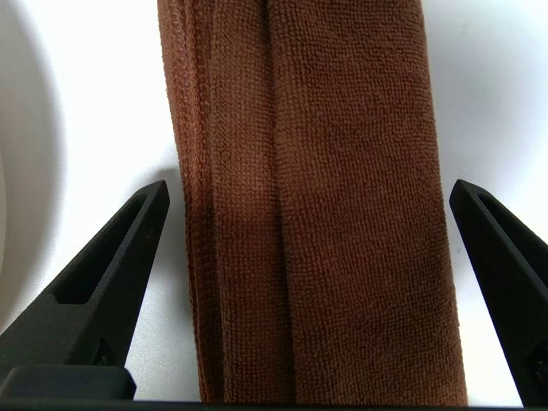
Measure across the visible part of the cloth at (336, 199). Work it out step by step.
Real size ≈ 7.9 cm
Endpoints: (186, 216), (440, 188)
Size in the image = √((440 − 186)² + (216 − 188)²) = 256 px
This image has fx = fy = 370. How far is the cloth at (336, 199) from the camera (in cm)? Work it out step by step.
Distance from the camera = focal length × real size / size in the image = 370 × 7.9 / 256 = 11.4 cm
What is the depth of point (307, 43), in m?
0.107
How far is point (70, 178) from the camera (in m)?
0.136
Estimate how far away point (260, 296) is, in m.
0.108
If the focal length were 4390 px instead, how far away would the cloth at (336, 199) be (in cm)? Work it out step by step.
Distance from the camera = focal length × real size / size in the image = 4390 × 7.9 / 256 = 135.5 cm
